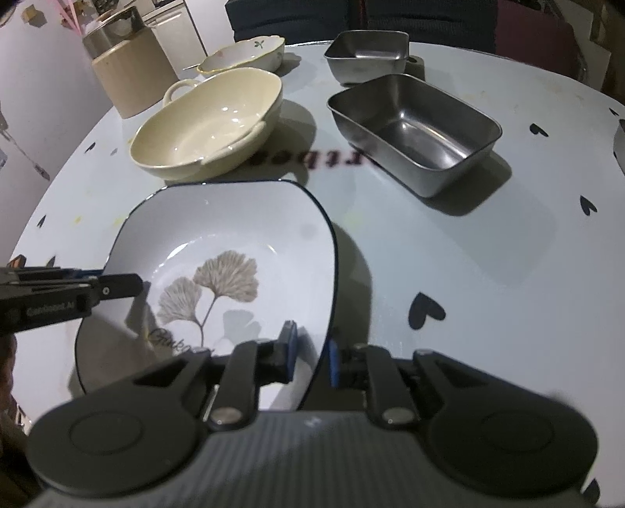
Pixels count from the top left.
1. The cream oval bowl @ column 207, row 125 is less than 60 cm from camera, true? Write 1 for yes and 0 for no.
1
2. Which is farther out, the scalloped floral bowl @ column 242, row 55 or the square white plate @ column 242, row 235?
The scalloped floral bowl
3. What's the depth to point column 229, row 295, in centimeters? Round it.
~20 cm
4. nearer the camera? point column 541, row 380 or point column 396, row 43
Point column 541, row 380
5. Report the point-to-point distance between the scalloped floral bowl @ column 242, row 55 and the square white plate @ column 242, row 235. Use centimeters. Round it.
~42 cm
